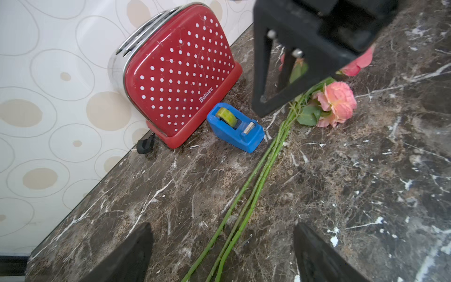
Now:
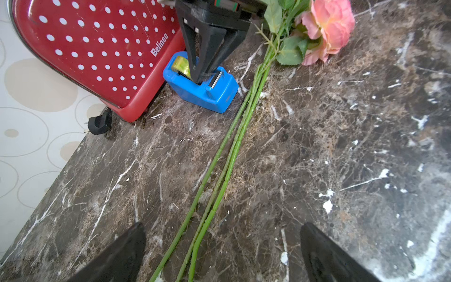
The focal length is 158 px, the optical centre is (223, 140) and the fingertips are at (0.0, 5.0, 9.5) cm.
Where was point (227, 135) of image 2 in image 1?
[254, 171]
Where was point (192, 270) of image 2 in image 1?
[217, 281]
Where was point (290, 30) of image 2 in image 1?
[308, 100]
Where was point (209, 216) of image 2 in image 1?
[235, 236]
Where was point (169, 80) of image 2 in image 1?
[211, 122]
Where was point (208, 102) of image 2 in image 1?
[240, 143]
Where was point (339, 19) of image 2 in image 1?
[344, 102]
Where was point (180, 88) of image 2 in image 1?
[219, 129]
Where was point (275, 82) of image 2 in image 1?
[294, 135]
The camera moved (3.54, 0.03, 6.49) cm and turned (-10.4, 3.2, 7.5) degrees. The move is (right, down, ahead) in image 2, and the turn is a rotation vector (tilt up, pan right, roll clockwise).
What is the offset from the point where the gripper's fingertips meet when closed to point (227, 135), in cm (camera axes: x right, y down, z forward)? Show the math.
Match in image 1: (254, 171)
Lens distortion: small
Without the rotation = (254, 171) rotated by (10.4, -3.2, -7.5) degrees = (246, 138)
Disparity in x = 246 - 227 = 19 px
Pixels from centre = 246 - 223 = 23 px
Depth = (focal length × move right - pixels from centre × move ahead) / disparity = (158 × 3.54 - 23 × 6.49) / 19 = (559.32 - 149.27) / 19 = 410.05 / 19 = 21.6 cm
Right of the camera = (x - centre x) × depth / focal length = (227 - 223) × 21.6 / 158 = 0.5 cm
Down from the camera = (y - centre y) × depth / focal length = (135 - 140) × 21.6 / 158 = -0.7 cm
From the fingertips = (right, down, depth) - fingertips = (0.5, -0.7, 21.6) - (0.0, 5.0, 9.5) = (0.5, -5.7, 12.1) cm
Between the fingers? no
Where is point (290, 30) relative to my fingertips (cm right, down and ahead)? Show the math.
Match in image 1: (308, 100)
Lens distortion: small, but non-square pixels can throw off triangulation
Estimated depth ≈ 21.8 cm
Right of the camera ≈ 9.3 cm
Down from the camera ≈ -14.3 cm
From the fingertips = (right, down, depth) - fingertips = (9.3, -14.3, 21.8) - (0.0, 5.0, 9.5) = (9.3, -19.3, 12.3) cm
Between the fingers? no
